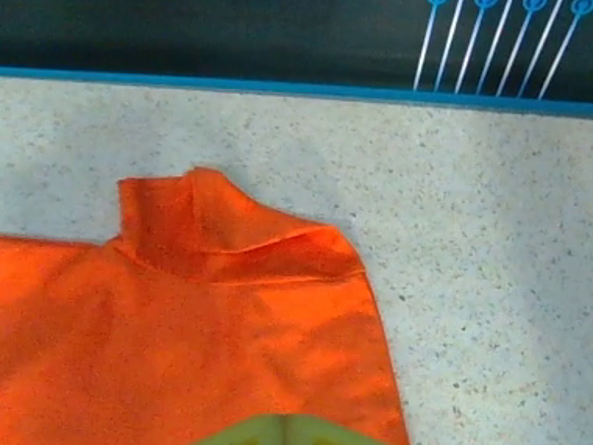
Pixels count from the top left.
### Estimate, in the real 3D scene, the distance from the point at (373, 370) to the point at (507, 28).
About 11.6 inches.

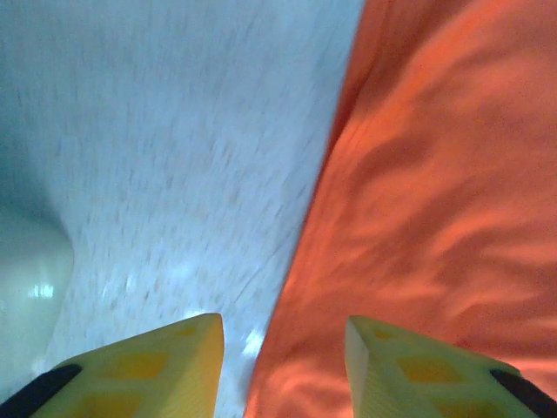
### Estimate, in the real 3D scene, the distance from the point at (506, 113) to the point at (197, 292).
About 9.5 inches.

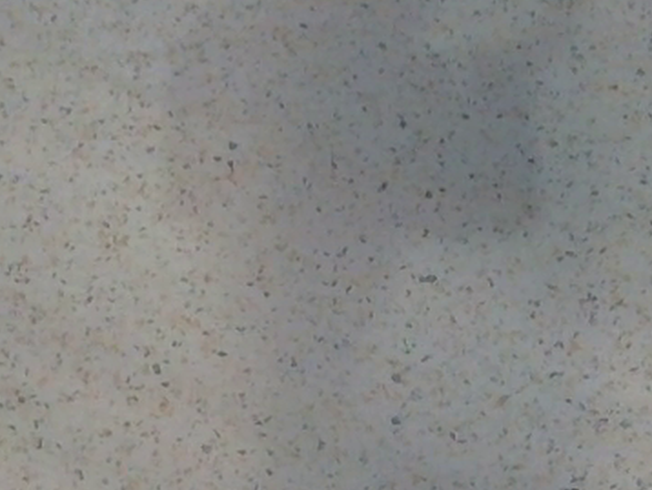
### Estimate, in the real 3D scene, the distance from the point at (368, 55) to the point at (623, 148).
About 4.9 inches.

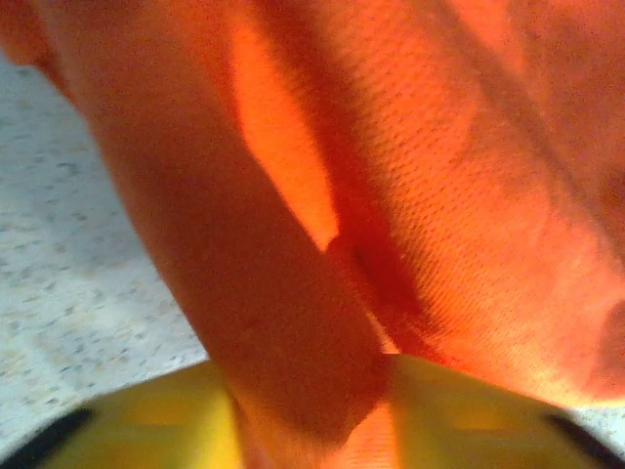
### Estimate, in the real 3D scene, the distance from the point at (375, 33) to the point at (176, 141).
About 2.2 inches.

